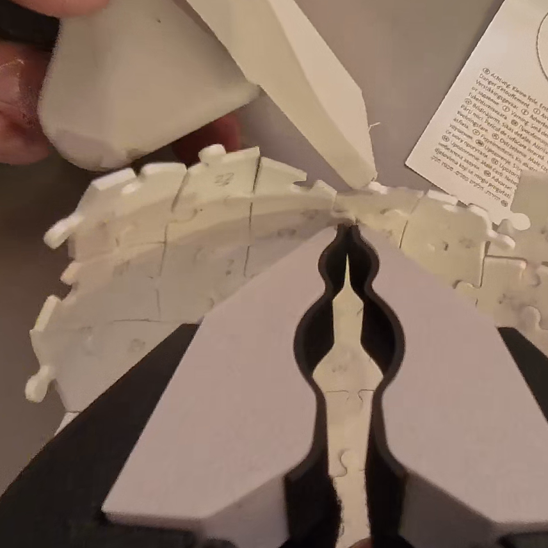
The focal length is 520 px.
Query: Estimate how far from the lens the puzzle ball shell at (146,265) is. In millimetres, please.
Result: 142 mm or so.
Query: Which of pixel (367,149) and pixel (295,198) is the camera farther from?
Result: I'd go with pixel (295,198).
Query: Which is the far one, pixel (292,406) or pixel (503,234)?
Result: Looks like pixel (503,234).
Query: I need to know if pixel (492,350) is closer than 200 mm to the camera. True or false?
Result: True.
Query: Tell me if pixel (434,491) is nearer to the camera than 200 mm. True or false?
Result: True.
Query: What depth would a depth sensor at the camera report for pixel (127,452) (millimetres)?
Result: I'd say 75 mm.
Query: So how far is pixel (434,491) from the puzzle ball shell at (146,265) (millimetres)?
Result: Roughly 98 mm.
